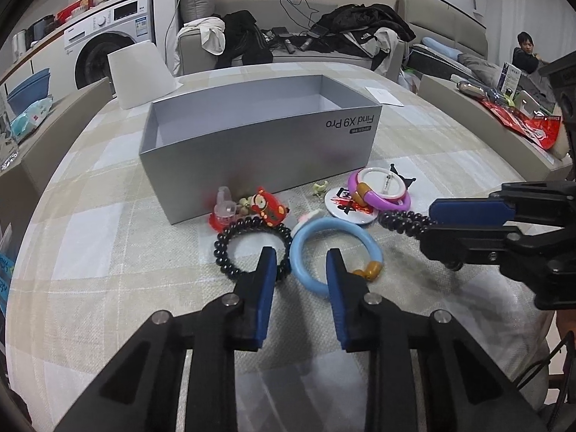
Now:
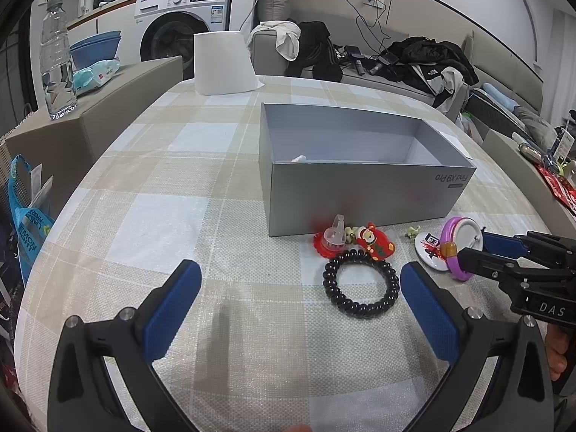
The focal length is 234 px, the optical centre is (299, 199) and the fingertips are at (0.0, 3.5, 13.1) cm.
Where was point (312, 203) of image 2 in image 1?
[198, 183]
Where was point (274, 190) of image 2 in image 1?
[152, 179]
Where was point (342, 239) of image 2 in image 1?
[231, 210]
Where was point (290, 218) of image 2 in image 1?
[182, 202]
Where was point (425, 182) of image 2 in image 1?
[317, 132]
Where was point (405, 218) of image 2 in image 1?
[312, 177]
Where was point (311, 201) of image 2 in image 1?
[195, 181]
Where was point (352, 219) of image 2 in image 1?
[247, 189]
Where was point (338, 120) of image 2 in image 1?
[236, 95]
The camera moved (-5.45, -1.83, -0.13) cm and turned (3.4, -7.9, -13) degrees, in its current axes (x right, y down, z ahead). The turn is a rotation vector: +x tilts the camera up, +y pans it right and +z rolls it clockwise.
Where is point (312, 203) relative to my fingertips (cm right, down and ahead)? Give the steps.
Same point in image 1: (198, 183)
Lens distortion: too large to triangulate
Depth by eye ≈ 15.1 cm
Right of the camera = (x - centre x) · depth / focal length = (312 - 299) · 15.1 / 234 = 0.8 cm
Down from the camera = (y - centre y) · depth / focal length = (203 - 199) · 15.1 / 234 = 0.3 cm
From the fingertips = (right, down, depth) - fingertips = (0.8, 0.3, 15.1) - (0.0, 3.5, 13.1) = (0.8, -3.2, 2.0) cm
Between the fingers? no
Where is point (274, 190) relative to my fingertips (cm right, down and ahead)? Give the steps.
Same point in image 1: (152, 179)
Lens distortion: too large to triangulate
Depth by eye ≈ 13.6 cm
Right of the camera = (x - centre x) · depth / focal length = (274 - 299) · 13.6 / 234 = -1.5 cm
Down from the camera = (y - centre y) · depth / focal length = (190 - 199) · 13.6 / 234 = -0.5 cm
From the fingertips = (right, down, depth) - fingertips = (-1.5, -0.5, 13.6) - (0.0, 3.5, 13.1) = (-1.5, -4.0, 0.5) cm
Between the fingers? no
